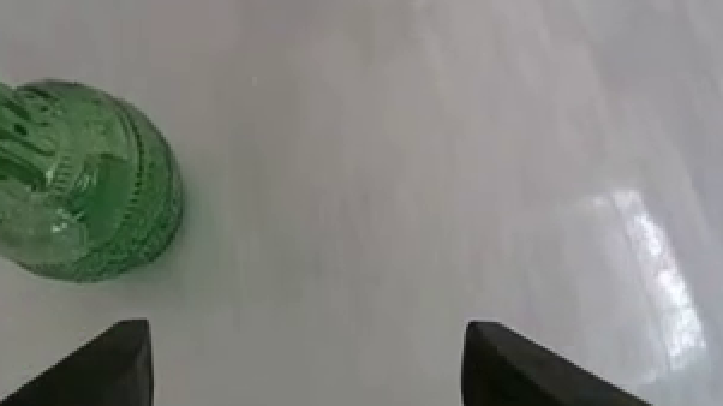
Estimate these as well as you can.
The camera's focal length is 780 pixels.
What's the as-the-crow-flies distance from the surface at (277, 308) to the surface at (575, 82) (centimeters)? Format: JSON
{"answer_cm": 14.0}
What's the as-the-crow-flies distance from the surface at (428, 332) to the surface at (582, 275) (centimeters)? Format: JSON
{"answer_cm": 5.7}
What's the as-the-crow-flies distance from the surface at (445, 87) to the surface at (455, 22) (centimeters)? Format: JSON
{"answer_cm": 2.7}
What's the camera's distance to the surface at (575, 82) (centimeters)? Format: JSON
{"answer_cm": 30.5}
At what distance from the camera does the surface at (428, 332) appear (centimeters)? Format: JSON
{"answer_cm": 29.2}
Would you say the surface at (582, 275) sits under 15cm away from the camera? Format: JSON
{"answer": false}
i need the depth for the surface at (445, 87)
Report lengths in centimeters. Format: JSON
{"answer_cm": 31.5}
